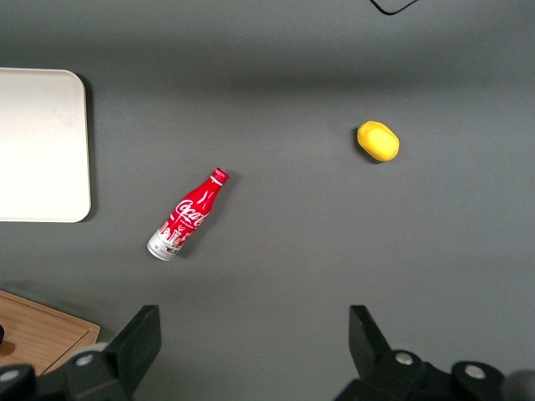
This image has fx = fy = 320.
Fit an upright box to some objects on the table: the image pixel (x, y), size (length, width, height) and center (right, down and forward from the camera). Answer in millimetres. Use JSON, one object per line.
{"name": "red coca-cola bottle", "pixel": [195, 207], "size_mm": [193, 50, 50], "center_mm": [-137, 24, 572]}
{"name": "yellow lemon", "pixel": [377, 139], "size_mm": [81, 52, 45], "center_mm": [193, -105, 569]}

